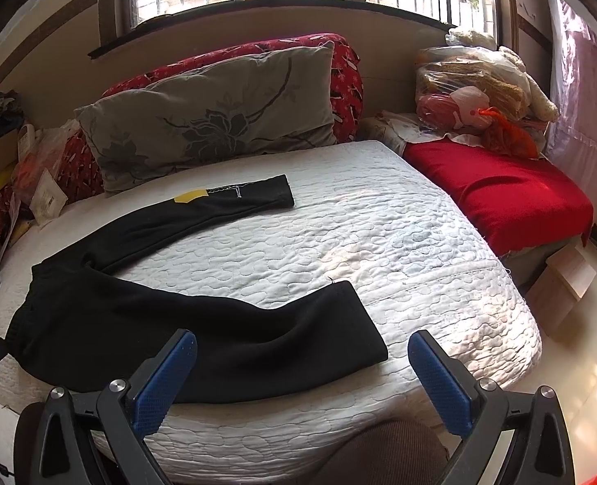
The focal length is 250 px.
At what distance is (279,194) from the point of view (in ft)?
1.30

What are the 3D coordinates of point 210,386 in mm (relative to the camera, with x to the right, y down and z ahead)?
(-79, 127, 187)

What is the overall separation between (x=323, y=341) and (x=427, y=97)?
88.1 cm

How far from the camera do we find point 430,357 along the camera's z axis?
8.3cm

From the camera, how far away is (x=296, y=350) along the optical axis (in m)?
0.20

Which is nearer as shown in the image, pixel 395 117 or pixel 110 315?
pixel 110 315

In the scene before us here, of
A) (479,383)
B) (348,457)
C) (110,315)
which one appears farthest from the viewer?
(110,315)

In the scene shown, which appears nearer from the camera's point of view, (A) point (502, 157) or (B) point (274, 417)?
(B) point (274, 417)

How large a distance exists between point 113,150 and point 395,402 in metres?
0.74

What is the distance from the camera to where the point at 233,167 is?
1.732 feet

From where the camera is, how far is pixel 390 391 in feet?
0.60

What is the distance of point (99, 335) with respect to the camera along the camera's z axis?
21.7 centimetres

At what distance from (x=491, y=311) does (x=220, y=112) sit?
61.1cm

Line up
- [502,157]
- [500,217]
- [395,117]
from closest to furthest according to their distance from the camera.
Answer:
[500,217]
[502,157]
[395,117]

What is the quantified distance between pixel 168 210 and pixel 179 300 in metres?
0.21

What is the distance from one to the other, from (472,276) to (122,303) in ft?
1.42

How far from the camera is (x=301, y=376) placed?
187 millimetres

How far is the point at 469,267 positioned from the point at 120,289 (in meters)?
0.44

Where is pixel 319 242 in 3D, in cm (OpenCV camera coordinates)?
(2.6, -0.1, 31.7)

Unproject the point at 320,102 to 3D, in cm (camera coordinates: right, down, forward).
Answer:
(5.1, -33.1, 52.8)

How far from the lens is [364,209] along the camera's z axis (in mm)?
367

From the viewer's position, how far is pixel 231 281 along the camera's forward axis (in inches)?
11.01
